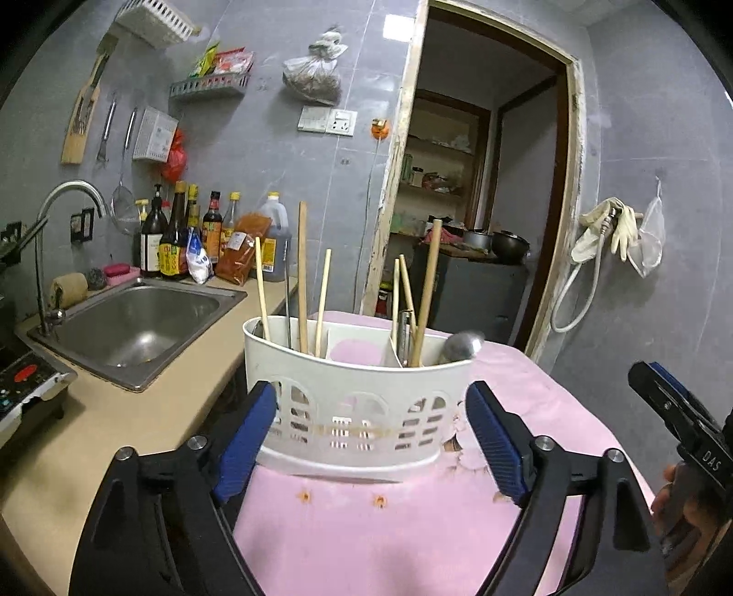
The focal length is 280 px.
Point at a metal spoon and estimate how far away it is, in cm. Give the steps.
Pixel: (462, 346)
Edge pixels: (441, 349), (483, 342)
Apparent size = √((483 − 441)² + (349 − 342)²) = 43 px
Physical size ≈ 3.6 cm
Depth = focal length × physical size ÷ apparent size = 280 × 3.6 ÷ 43 = 23.4 cm
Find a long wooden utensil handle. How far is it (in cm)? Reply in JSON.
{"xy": [431, 270], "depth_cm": 24.0}
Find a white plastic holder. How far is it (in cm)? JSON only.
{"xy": [344, 421], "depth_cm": 19.5}
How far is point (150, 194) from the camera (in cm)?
62.4
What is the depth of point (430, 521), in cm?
18.3
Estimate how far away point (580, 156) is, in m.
0.75
